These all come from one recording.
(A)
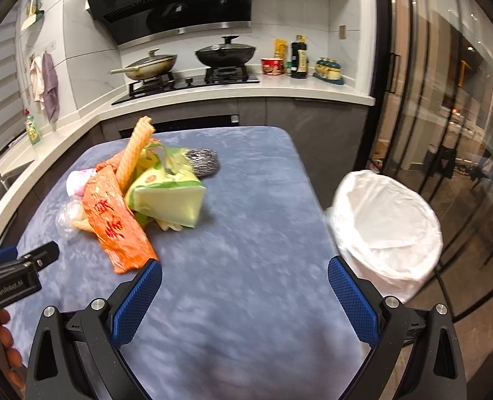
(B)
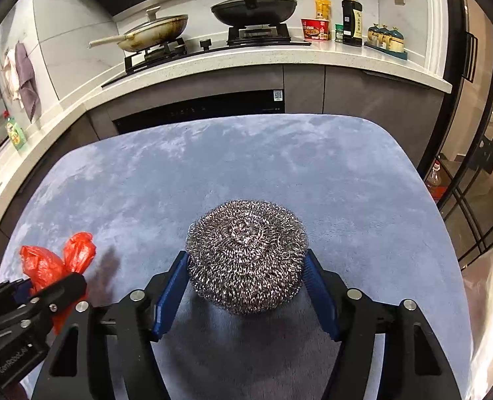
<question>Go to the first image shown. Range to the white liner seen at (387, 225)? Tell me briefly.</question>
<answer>Estimated at 16.8 inches.</answer>
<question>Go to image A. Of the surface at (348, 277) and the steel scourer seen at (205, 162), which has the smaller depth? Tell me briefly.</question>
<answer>the surface at (348, 277)</answer>
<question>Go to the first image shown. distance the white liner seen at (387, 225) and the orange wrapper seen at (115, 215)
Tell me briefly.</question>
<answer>Close to 22.2 inches.</answer>
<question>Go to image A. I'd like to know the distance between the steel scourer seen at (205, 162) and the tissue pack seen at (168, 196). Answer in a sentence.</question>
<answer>It comes to 6.3 inches.</answer>
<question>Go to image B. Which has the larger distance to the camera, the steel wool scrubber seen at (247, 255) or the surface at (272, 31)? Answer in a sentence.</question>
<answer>I'd go with the surface at (272, 31).</answer>
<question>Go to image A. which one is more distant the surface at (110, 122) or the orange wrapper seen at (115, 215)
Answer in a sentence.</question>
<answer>The surface at (110, 122) sits farther back.</answer>
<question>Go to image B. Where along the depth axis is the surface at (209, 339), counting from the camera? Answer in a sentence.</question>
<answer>The surface at (209, 339) sits about 4.3 inches away.</answer>
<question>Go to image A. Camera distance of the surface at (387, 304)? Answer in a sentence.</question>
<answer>It's about 2.4 inches away.</answer>
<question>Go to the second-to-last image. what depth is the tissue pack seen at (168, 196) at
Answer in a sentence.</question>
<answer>The depth is 9.4 inches.</answer>
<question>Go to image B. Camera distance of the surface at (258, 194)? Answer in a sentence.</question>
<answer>That's 7.4 inches.</answer>
